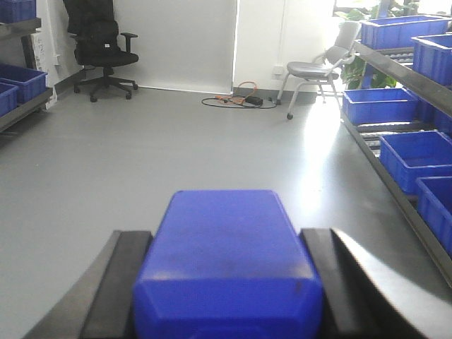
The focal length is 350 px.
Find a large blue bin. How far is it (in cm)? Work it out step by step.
Location: (228, 272)
Opposite edges: (143, 264), (313, 264)
Size in pixels = 313 − 143 = 170 px
Actual size ≈ 4.1 cm
Depth = focal length × actual size / size in pixels = 350 × 4.1 / 170 = 8.4 cm
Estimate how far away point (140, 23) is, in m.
3.502
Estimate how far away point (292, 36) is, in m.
3.359
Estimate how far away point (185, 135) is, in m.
2.734
